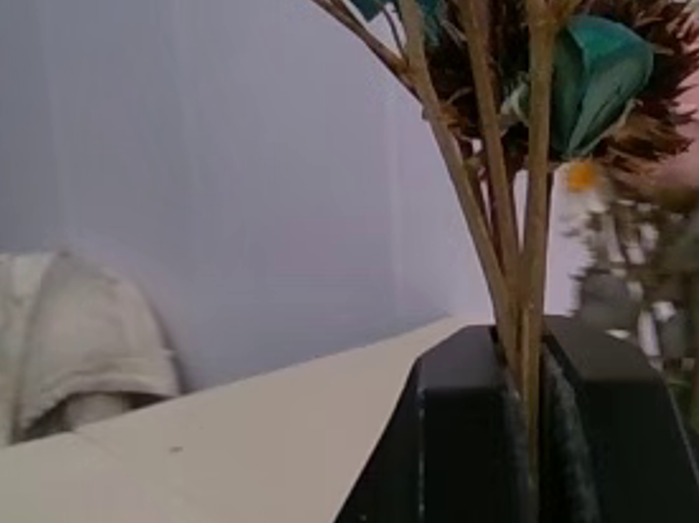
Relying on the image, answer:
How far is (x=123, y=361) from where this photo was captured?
3.915ft

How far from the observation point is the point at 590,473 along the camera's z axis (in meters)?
0.068

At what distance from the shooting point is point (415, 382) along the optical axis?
78 millimetres

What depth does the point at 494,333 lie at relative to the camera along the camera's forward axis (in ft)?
0.295

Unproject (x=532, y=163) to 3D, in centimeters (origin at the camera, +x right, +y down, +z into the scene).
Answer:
(1.6, -0.8, 8.6)

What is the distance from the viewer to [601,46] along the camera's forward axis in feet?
0.292

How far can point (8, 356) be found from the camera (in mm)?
1171

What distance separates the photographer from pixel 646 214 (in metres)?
0.232

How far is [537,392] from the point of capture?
0.084 metres

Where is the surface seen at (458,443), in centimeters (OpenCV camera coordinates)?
(0.8, 1.3, 7.0)

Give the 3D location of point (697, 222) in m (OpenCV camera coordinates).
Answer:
(0.078, -0.009, 0.219)

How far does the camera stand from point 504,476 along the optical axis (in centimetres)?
6.7
